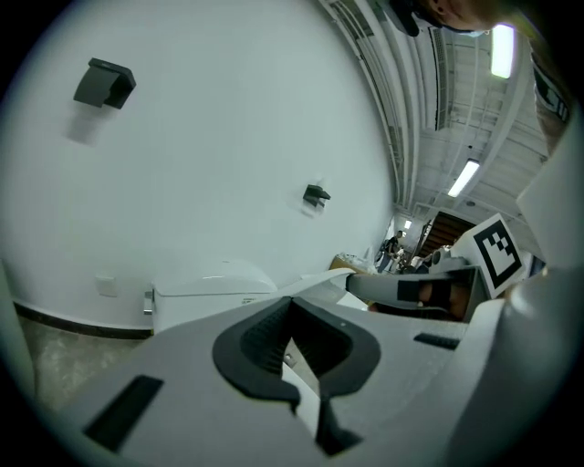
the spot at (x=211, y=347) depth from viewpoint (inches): 1.7
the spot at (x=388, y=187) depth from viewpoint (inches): 98.0
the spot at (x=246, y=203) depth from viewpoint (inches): 24.9
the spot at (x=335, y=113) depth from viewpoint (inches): 32.2
